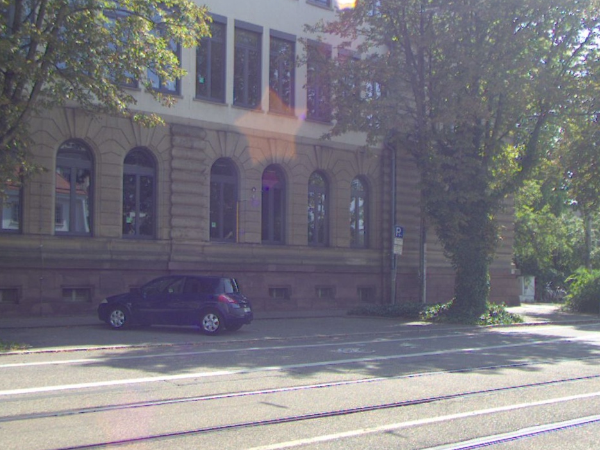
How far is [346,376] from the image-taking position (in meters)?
8.74

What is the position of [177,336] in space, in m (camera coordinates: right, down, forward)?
(-2.75, 2.39, 13.79)

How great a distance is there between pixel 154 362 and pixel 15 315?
29.4 feet

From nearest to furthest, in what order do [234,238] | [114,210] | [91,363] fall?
[91,363] < [114,210] < [234,238]

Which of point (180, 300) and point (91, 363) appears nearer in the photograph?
point (91, 363)

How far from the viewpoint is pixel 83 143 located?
19.7 m

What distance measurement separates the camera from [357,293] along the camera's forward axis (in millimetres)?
26845

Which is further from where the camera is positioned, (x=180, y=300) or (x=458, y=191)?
(x=458, y=191)

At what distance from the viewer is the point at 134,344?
12.1 m

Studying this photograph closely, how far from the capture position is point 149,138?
2085 cm

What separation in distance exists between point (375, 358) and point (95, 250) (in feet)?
37.8

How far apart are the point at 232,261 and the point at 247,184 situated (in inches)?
111

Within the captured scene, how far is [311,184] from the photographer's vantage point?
25.8m

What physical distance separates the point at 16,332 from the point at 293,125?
559 inches

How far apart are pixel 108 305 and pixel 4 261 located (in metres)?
4.03

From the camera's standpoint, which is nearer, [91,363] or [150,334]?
[91,363]

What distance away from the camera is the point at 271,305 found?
76.7 feet

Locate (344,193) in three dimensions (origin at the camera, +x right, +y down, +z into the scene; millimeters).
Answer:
(1741, -1207, 26273)

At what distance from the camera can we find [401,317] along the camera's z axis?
20.7 meters

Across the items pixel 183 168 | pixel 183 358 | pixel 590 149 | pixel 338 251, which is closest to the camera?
pixel 183 358

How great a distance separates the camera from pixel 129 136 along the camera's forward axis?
2036 cm

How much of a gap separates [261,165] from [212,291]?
40.2ft

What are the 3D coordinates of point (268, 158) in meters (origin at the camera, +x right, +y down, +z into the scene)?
(-1.24, -2.41, 24.23)
